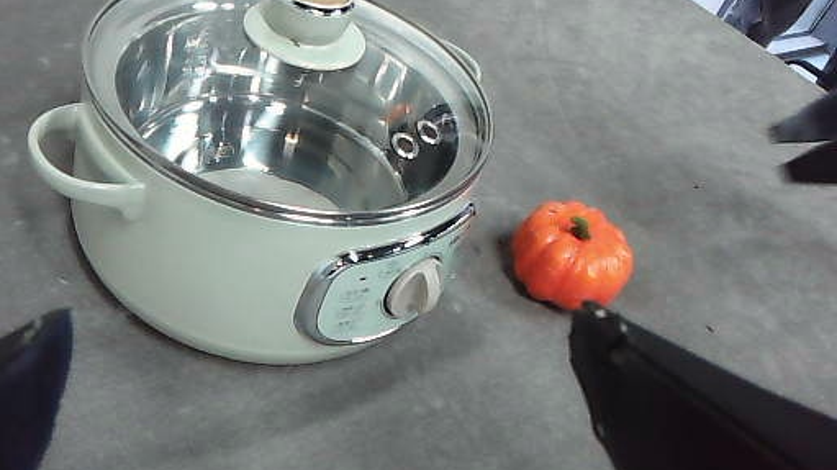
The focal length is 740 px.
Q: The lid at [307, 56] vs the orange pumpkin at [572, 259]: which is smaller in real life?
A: The orange pumpkin.
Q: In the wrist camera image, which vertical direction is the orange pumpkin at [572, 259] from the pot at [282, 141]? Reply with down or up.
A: Down.
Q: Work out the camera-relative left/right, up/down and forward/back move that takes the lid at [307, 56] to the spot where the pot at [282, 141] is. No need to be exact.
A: Left: 2 cm; down: 4 cm; forward: 15 cm.
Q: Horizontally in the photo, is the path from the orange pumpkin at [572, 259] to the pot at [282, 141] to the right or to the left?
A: Left.
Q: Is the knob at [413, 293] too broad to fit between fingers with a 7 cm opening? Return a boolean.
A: False
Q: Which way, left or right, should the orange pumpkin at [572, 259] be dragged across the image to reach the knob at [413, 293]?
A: Left.
